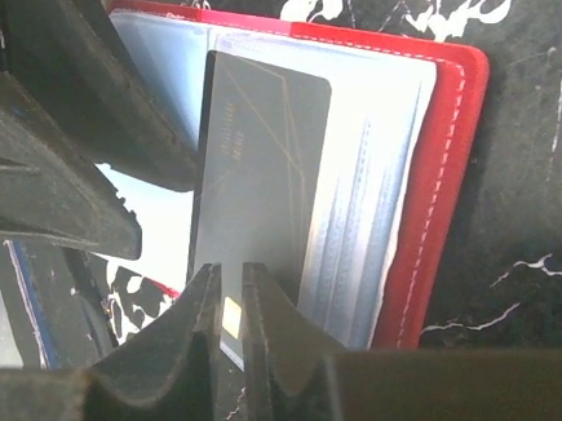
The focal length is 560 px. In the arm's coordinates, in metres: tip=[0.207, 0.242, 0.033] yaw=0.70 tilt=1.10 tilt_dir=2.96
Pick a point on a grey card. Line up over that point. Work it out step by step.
Grey card: pixel (259, 164)
Going straight down, the gripper lands at: (293, 261)
Offset right in the image ≈ 0.002 m
Offset up in the image ≈ 0.029 m
Image right, in the arm's axes = (cos(yaw), sin(yaw)) = (cos(0.70), sin(0.70)) = (0.765, 0.644)
Image up, in the arm's axes = (-sin(yaw), cos(yaw)) = (-0.644, 0.765)
Move = offset right × image right + offset up × image up = 0.002 × (0.765, 0.644) + 0.029 × (-0.644, 0.765) = (-0.017, 0.023) m
Target = tip + move = (0.207, 0.242) + (-0.017, 0.023) = (0.190, 0.265) m
Length of the move = √((-0.017)² + 0.023²) = 0.029 m
Lined up to begin with (within 0.02 m)? 0.029 ≥ 0.02, so no
